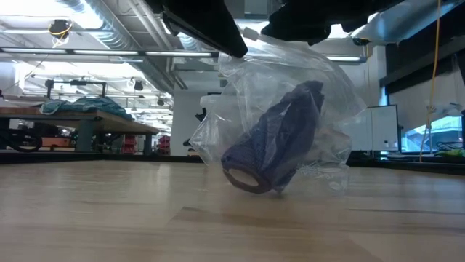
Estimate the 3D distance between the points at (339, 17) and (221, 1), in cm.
10.2
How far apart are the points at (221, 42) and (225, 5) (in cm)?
3.0
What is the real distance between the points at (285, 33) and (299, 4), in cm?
5.1
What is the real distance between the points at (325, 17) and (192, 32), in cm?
12.0
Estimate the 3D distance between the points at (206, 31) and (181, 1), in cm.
3.1
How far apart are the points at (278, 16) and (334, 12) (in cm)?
4.7
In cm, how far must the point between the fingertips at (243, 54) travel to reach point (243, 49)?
0.7
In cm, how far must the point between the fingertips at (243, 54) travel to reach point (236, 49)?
1.1
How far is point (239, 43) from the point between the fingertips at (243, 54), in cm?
1.2
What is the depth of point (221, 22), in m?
0.21
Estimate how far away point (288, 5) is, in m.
0.21
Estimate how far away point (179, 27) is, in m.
0.23
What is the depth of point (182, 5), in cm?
19.5
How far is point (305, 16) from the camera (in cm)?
20.8
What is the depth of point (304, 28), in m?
0.26
